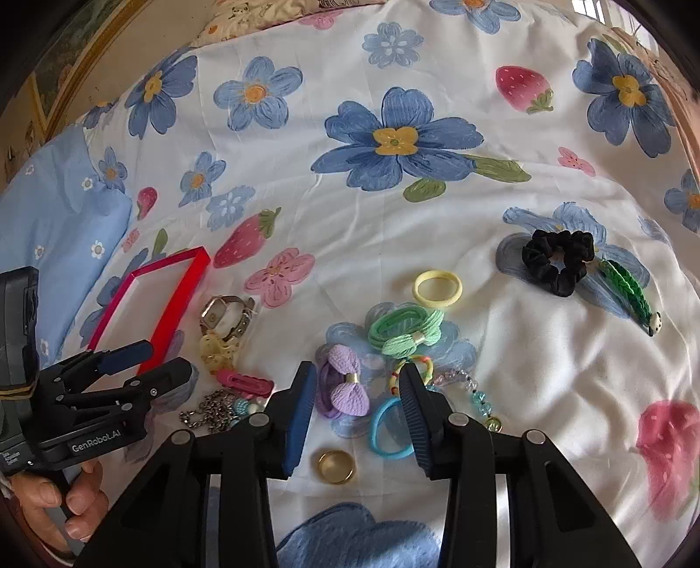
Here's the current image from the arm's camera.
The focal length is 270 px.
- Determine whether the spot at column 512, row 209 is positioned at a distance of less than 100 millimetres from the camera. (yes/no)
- no
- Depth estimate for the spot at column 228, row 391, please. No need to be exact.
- 195 millimetres
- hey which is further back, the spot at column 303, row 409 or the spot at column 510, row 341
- the spot at column 510, row 341
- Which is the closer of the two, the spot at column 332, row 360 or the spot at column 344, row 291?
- the spot at column 332, row 360
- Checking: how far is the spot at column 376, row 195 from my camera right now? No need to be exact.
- 317 millimetres
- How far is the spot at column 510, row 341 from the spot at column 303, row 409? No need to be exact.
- 143 millimetres
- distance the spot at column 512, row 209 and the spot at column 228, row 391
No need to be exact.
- 331 millimetres
